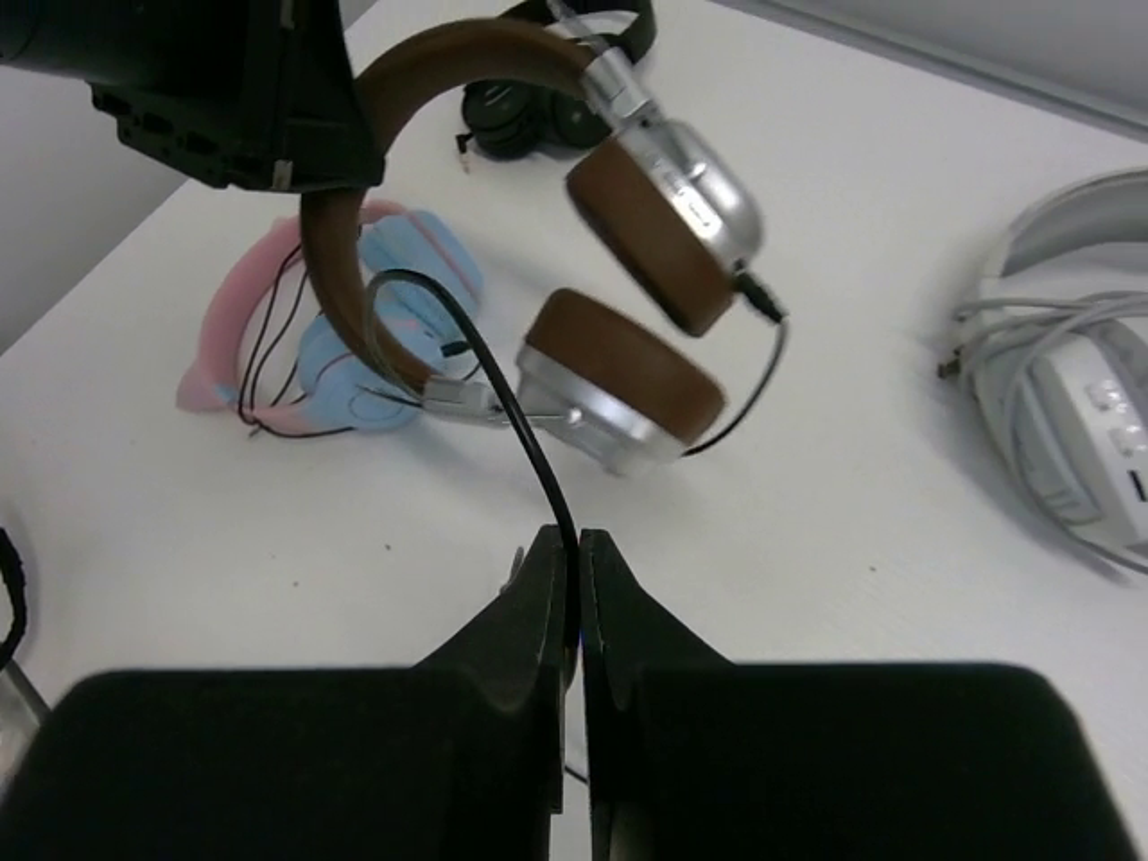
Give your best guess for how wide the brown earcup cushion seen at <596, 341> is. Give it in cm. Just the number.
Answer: 2.4
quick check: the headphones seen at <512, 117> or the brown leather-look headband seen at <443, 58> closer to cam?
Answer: brown leather-look headband
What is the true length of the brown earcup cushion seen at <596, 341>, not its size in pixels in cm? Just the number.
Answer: 7.0
